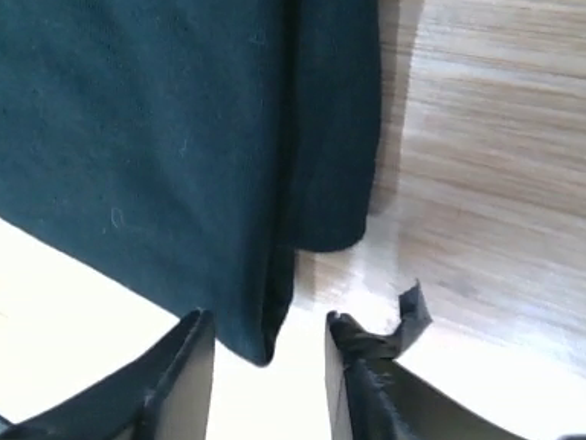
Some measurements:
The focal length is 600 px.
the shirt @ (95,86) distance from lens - 16 cm
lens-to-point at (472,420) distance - 7 cm
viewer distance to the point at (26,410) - 38 cm
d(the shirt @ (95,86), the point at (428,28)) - 9 cm
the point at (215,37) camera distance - 13 cm
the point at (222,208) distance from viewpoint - 15 cm
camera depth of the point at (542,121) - 12 cm
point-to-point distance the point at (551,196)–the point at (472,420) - 6 cm
